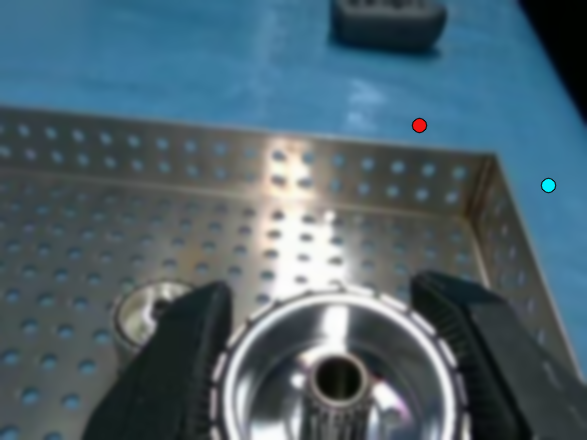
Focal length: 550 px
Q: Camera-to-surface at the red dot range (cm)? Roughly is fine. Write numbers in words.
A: thirty-six centimetres
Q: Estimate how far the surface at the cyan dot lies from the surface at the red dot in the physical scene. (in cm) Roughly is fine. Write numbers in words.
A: nine centimetres
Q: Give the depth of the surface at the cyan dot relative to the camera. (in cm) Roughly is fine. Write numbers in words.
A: thirty-two centimetres
